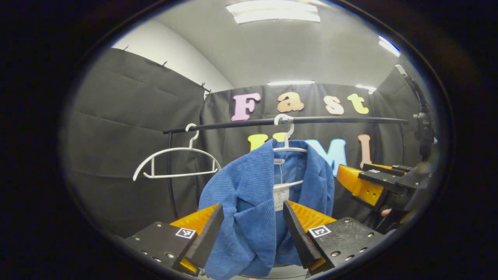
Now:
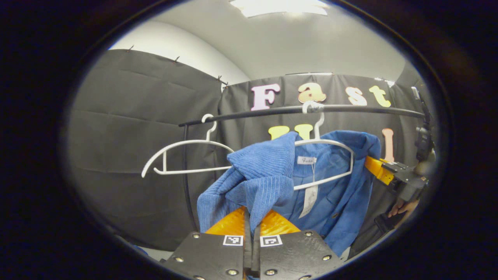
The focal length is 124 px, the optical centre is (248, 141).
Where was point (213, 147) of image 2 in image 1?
[194, 154]
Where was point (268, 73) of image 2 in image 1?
[251, 81]
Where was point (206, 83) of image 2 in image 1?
[190, 90]
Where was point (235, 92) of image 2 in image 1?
[217, 100]
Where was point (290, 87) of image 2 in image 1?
[270, 96]
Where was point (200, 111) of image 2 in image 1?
[183, 117]
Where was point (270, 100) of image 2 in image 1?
[251, 109]
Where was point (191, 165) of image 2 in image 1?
[174, 170]
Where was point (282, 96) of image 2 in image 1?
[262, 105]
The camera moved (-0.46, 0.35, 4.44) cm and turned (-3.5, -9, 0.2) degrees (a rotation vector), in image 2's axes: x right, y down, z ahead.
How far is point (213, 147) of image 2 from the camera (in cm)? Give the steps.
Same point in image 1: (194, 154)
Lens distortion: small
With the camera's turn undone = (194, 154) rotated by (3.5, 9, -0.2) degrees = (216, 146)
Shift in x = 216 − 213 = 3 px, too small to triangulate
Depth by eye ≈ 110.1 cm
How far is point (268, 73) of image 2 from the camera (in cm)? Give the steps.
Same point in image 1: (251, 81)
Lens distortion: too large to triangulate
Depth by eye ≈ 263.4 cm
